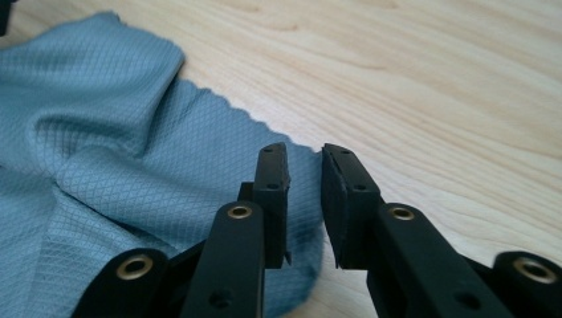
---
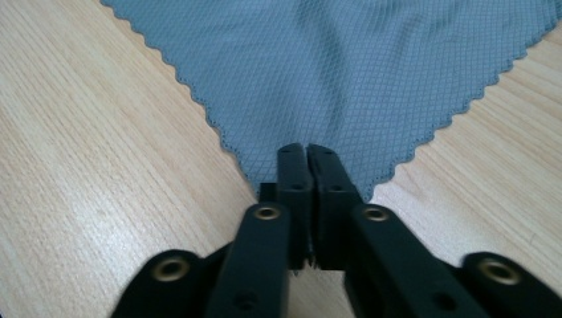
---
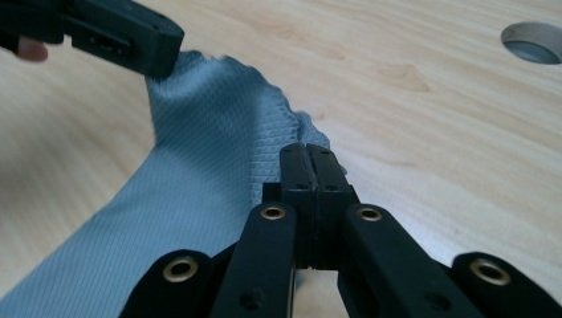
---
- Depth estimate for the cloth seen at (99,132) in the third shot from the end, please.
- 0.131 m
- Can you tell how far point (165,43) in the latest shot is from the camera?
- 0.125 m
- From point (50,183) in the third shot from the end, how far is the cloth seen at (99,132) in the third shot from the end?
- 0.031 m
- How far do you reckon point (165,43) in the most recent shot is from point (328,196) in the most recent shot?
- 0.100 m
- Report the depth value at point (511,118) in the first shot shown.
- 0.163 m
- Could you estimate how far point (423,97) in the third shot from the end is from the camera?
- 0.169 m
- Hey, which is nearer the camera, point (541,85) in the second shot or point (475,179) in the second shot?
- point (475,179) in the second shot
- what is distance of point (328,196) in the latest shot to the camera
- 0.074 m
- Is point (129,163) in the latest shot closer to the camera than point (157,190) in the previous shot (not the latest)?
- no
